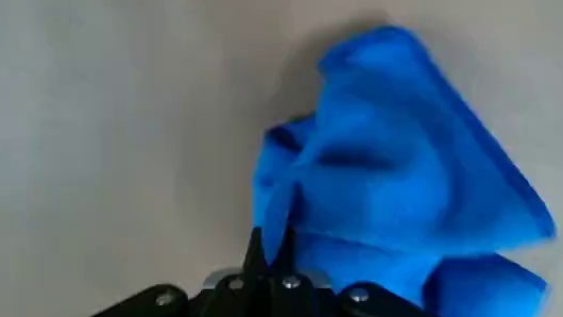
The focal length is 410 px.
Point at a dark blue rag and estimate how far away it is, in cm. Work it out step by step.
Pixel: (398, 194)
Endpoints: (279, 126), (554, 226)
Size in pixels = √((554 − 279)² + (226 − 126)²) = 293 px
Actual size ≈ 11.9 cm
Distance = focal length × actual size ÷ size in pixels = 410 × 11.9 ÷ 293 = 16.7 cm
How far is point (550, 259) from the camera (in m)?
0.202
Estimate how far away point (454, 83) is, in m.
0.189
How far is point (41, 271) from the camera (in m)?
0.219
